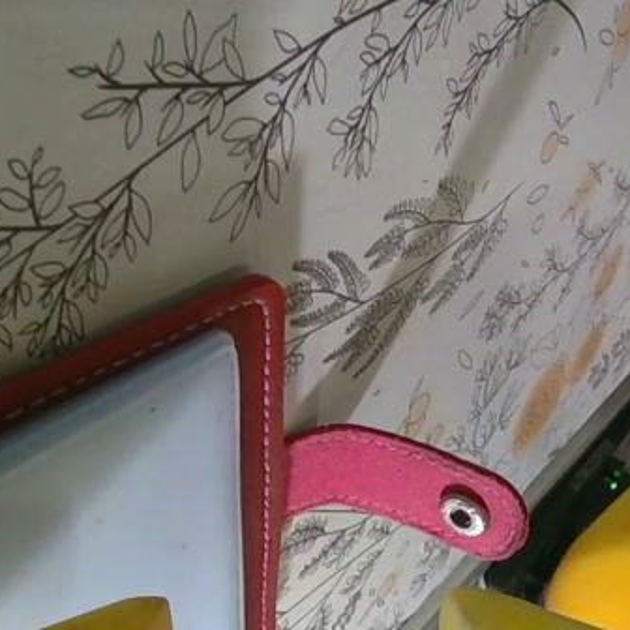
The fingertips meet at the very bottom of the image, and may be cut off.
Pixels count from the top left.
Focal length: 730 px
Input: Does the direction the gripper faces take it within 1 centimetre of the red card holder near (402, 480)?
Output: No
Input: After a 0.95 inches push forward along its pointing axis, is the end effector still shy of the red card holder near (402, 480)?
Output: Yes
